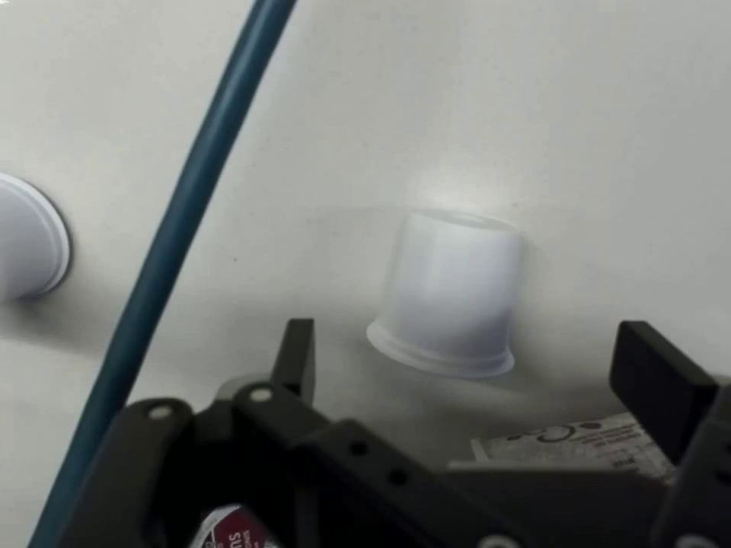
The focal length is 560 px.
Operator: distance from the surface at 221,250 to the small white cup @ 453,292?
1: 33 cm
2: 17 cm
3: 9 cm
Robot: 3
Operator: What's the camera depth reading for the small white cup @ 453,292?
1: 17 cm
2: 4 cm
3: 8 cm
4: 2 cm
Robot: 1
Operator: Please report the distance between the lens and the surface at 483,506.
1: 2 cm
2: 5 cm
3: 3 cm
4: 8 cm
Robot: 4
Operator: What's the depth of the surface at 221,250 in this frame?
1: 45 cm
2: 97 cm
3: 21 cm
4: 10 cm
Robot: 3
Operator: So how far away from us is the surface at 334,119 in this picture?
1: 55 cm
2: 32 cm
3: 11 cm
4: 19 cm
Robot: 4
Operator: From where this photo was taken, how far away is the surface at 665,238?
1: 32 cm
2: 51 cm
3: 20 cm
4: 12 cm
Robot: 3
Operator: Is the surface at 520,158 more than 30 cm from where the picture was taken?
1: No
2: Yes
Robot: 1
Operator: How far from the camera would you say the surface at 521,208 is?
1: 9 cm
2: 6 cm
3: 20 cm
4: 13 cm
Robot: 3
